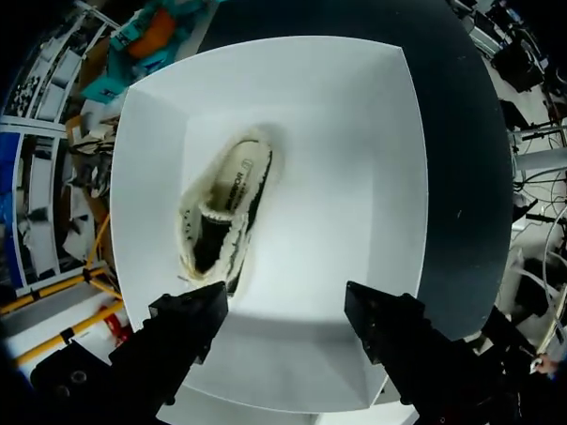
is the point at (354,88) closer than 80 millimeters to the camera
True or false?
false
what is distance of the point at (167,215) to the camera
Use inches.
10.1 inches
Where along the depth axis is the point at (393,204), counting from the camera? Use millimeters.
176 millimeters
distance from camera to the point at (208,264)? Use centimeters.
20.8 centimeters
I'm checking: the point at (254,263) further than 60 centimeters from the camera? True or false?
false
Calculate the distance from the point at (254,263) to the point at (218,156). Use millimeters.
162 millimeters
